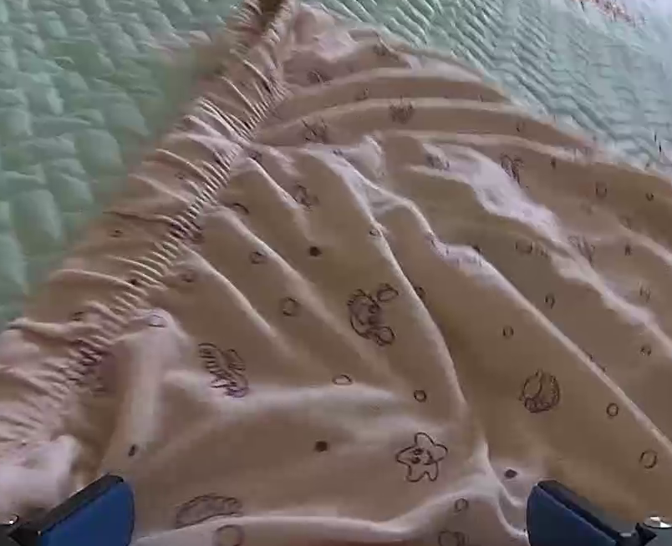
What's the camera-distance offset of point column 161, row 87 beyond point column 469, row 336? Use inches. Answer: ~2.8 inches.
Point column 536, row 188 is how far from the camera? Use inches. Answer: ~11.8 inches.
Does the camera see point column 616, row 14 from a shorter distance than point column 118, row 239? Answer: No.
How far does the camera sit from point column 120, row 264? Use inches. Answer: ~8.0 inches.
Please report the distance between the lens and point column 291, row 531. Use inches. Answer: ~5.9 inches.
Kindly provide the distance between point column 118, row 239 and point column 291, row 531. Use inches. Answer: ~4.7 inches.
